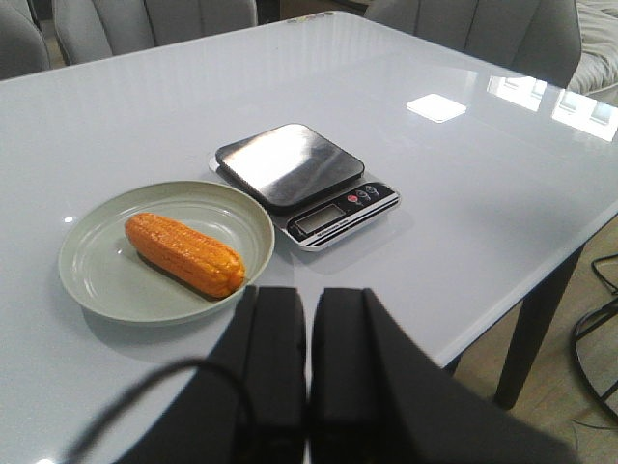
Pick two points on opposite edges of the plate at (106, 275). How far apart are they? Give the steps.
Actual span ≈ 19.2 cm
Opposite edges: (59, 267), (274, 239)
Apparent span = √((274 − 59)² + (267 − 239)²) = 217 px
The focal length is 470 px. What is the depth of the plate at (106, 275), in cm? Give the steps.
Distance = focal length × actual span / apparent span = 470 × 19.2 / 217 = 41.6 cm
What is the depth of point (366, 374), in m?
0.085
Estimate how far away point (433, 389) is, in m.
0.072
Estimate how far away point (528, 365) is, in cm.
107.7
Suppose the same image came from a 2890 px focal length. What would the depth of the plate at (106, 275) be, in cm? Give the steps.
Distance = focal length × actual span / apparent span = 2890 × 19.2 / 217 = 255.7 cm
